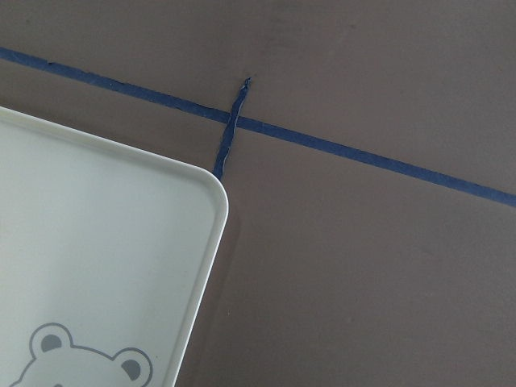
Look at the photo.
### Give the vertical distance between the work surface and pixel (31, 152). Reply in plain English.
It's 0.0 cm up.

